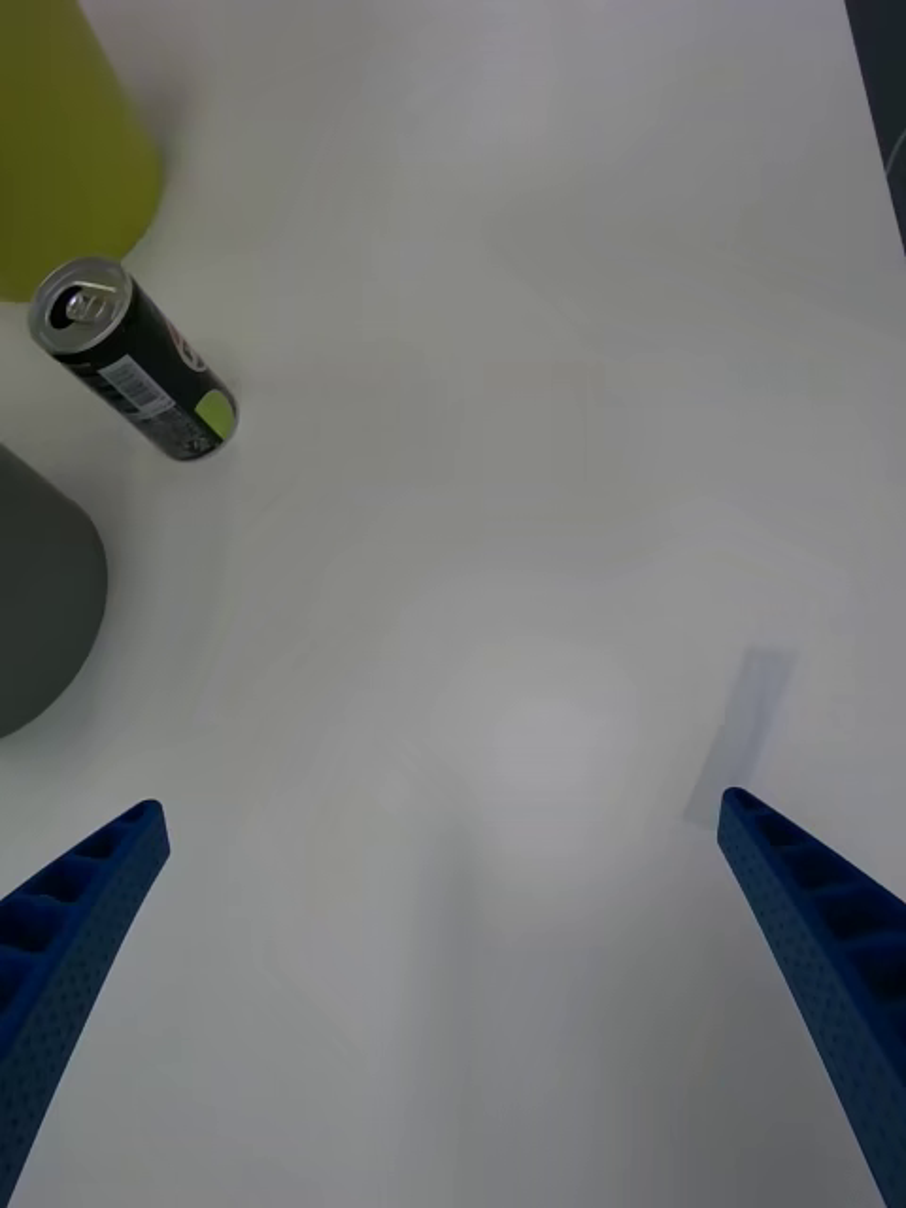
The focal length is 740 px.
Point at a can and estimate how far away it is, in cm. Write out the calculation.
Location: (136, 363)
Edge pixels: (98, 398), (173, 323)
Apparent size = √((173 − 98)² + (398 − 323)²) = 106 px
Actual size ≈ 5.1 cm
Distance from the camera = focal length × actual size / apparent size = 740 × 5.1 / 106 = 35.6 cm
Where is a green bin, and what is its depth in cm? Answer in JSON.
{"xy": [67, 133], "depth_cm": 41.1}
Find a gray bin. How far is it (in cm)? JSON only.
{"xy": [38, 604], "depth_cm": 35.8}
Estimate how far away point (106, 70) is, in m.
0.431
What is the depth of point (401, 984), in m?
0.315
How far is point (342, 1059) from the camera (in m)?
0.312
